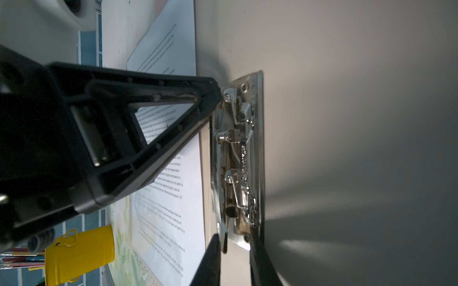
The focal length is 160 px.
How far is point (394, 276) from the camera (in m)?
0.059
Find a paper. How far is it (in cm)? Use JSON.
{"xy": [167, 205], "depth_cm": 18.6}
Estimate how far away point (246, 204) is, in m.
0.102
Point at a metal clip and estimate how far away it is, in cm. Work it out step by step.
Position in the image: (237, 132)
Endpoints: (236, 80), (238, 244)
Apparent span = sqrt((238 - 236)^2 + (244 - 80)^2) = 164 px
Actual span ≈ 10.4 cm
Depth = focal length * actual span / apparent span = 160 * 10.4 / 164 = 10.1 cm
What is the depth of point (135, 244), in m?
0.282
